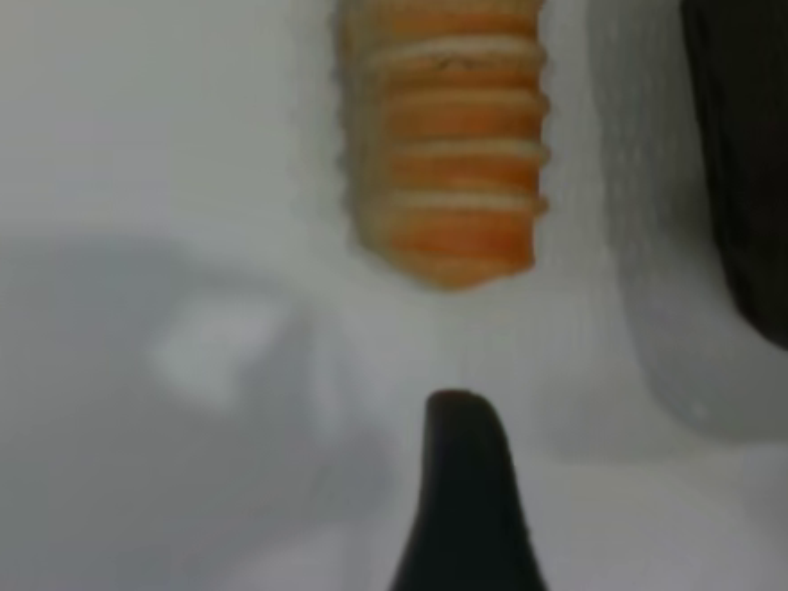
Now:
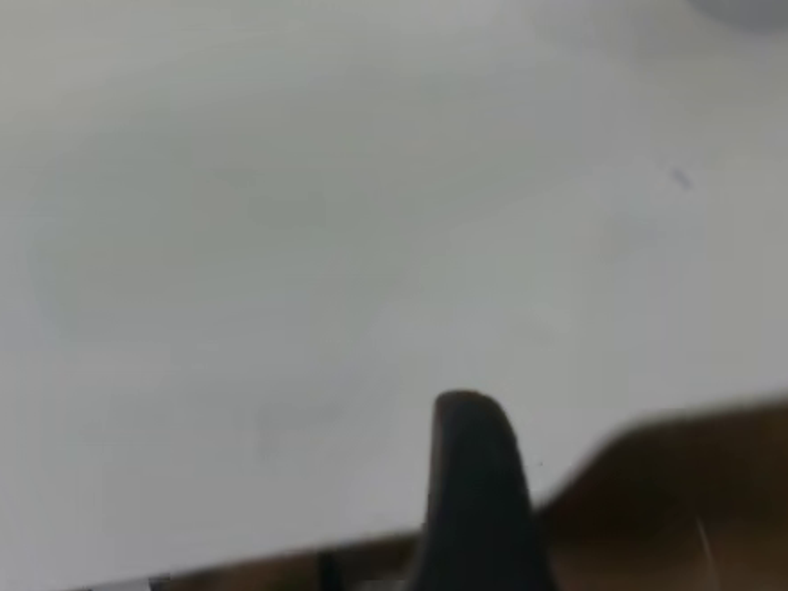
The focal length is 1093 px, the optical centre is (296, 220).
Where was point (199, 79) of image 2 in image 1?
[28, 441]
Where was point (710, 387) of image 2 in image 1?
out of view
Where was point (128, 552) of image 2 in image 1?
out of view
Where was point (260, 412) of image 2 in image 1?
out of view
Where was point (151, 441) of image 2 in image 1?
out of view
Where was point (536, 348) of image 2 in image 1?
out of view
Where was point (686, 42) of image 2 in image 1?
[641, 444]
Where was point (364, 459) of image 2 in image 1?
out of view
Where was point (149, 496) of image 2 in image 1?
out of view
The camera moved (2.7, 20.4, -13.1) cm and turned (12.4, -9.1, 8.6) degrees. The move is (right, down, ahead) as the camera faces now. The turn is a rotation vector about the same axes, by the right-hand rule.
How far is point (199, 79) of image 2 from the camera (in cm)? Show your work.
Match in image 1: (28, 441)
Lens distortion: small
With the camera's turn undone = (28, 441) rotated by (-12.4, 9.1, -8.6) degrees = (250, 721)
Parallax in y = 721 - 79 = 642 px
Pixels from centre = 721 - 220 = 501 px
Depth = (focal length * move down - pixels from centre * move ahead) / parallax = (1093 * 20.4 - 501 * (-13.1)) / 642 = (22297.2 - (-6563.1)) / 642 = 28860.3 / 642 = 45.0 cm
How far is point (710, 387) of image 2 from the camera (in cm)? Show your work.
Match in image 1: out of view, so can't triangulate
Estimated depth ~ 40.9 cm
